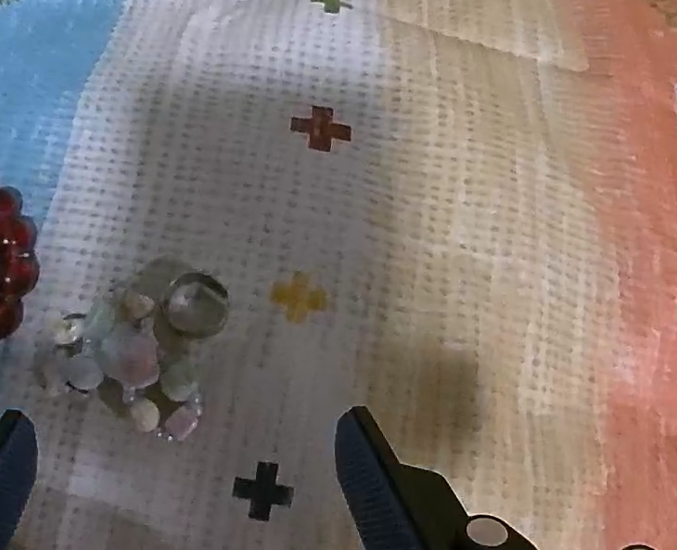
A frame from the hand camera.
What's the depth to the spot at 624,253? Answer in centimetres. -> 19.5 centimetres
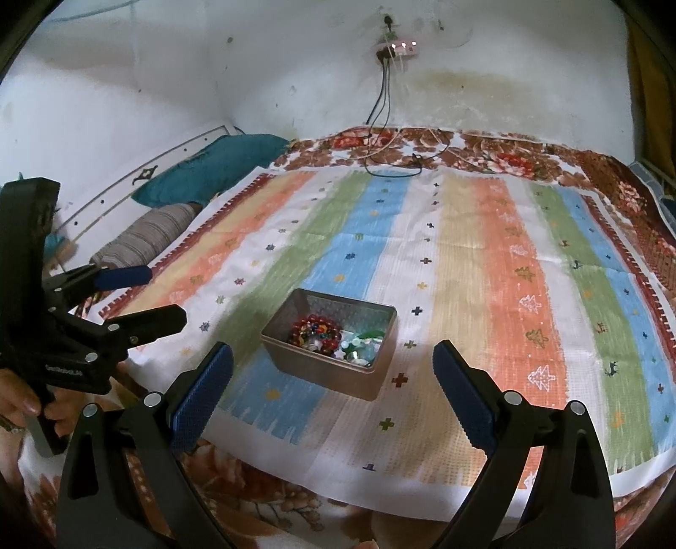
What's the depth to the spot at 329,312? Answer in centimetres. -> 34.8 centimetres
